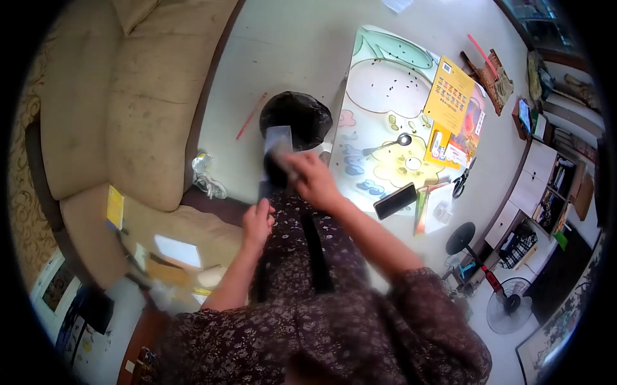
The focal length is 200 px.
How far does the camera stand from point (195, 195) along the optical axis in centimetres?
115.1

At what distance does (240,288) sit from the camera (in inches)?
12.37

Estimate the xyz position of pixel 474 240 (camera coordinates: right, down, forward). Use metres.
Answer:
(1.742, 0.600, 1.460)

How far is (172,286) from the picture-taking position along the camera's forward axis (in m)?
0.900

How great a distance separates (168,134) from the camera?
63.8 centimetres

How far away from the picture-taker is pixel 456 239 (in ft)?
4.838

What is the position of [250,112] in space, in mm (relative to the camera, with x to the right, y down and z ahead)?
(-314, -379, 988)

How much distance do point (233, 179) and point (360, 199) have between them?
32.16 inches

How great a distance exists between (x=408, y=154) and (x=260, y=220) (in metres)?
0.498

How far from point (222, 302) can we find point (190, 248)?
702 millimetres

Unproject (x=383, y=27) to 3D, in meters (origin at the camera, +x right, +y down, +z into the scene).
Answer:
(0.422, -0.879, 0.791)

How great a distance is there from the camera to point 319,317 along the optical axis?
0.198m

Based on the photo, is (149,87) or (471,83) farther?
(149,87)

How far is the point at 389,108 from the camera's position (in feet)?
1.711

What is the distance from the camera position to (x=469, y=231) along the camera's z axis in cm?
142.0

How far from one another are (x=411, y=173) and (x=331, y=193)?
1.313 feet

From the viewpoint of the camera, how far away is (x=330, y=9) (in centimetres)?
71.0

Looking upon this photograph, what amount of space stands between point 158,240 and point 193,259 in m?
0.226

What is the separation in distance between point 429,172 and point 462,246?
5.341 ft
